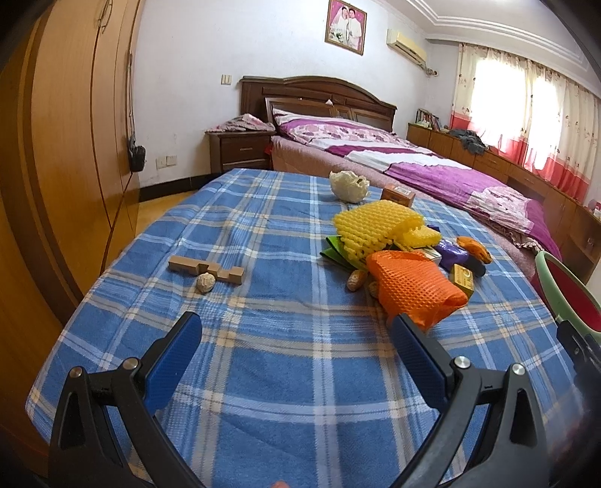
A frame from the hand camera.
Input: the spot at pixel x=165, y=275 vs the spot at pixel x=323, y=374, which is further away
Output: the spot at pixel x=165, y=275
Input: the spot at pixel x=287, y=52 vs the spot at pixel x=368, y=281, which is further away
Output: the spot at pixel x=287, y=52
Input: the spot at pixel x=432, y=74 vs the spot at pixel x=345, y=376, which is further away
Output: the spot at pixel x=432, y=74
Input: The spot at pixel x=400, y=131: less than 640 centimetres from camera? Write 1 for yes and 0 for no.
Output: 1
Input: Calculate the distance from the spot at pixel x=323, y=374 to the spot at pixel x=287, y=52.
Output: My estimate is 235.5 centimetres.
